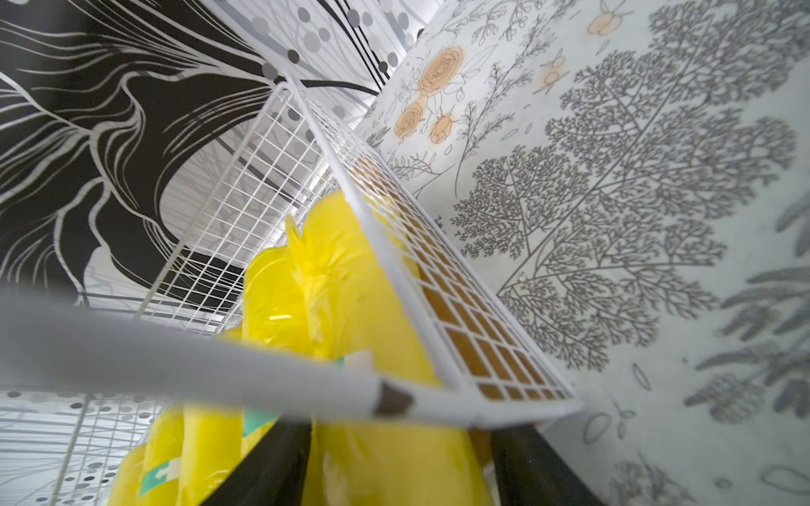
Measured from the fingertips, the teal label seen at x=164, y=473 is 163 mm away.
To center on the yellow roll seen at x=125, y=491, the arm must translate left.
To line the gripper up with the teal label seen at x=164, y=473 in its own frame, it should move 135 mm to the left and 88 mm down.
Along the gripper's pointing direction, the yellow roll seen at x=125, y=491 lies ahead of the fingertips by 35 mm.
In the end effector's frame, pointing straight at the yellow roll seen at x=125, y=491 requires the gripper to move down.
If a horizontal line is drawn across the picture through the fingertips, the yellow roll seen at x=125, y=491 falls below it.
